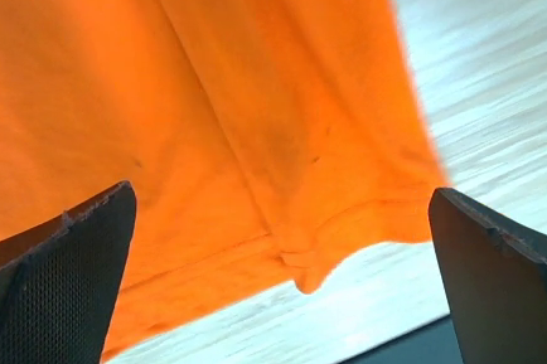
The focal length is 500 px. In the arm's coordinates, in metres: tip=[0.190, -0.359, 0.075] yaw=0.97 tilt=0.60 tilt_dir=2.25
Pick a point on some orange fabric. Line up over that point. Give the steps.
Orange fabric: at (146, 6)
Going straight down, the gripper lands at: (260, 137)
Gap right in the image ~ -0.041 m
Gap up in the image ~ 0.052 m
Image right, in the arm's axes = (cos(yaw), sin(yaw)) = (cos(0.97), sin(0.97)) = (0.565, 0.825)
Image up, in the arm's axes = (-sin(yaw), cos(yaw)) = (-0.825, 0.565)
Move = gap right * image right + gap up * image up = -0.041 * (0.565, 0.825) + 0.052 * (-0.825, 0.565) = (-0.066, -0.004) m
New position = tip + move = (0.190, -0.359) + (-0.066, -0.004) = (0.124, -0.363) m
Distance to move = sqrt((-0.066)**2 + (-0.004)**2) = 0.066 m
Lined up before the move (within 0.02 m)? 0.066 >= 0.02, so no
